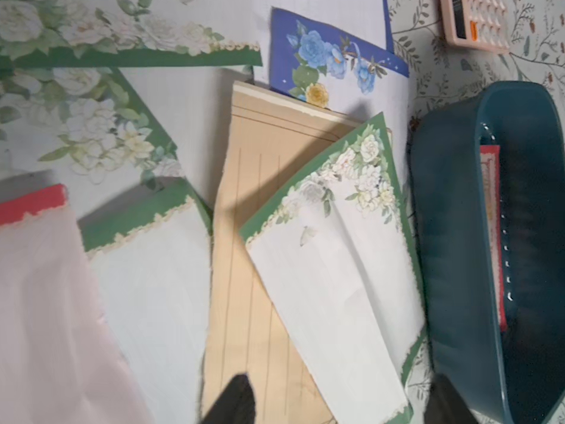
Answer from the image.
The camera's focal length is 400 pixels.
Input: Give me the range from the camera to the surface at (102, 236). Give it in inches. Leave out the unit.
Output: 6.9
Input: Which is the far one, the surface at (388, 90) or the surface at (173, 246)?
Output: surface at (388, 90)
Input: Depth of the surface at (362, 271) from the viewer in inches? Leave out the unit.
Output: 10.4
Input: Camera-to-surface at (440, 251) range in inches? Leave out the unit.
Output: 11.1
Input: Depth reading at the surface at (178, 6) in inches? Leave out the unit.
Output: 7.7
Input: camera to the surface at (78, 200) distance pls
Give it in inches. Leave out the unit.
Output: 6.8
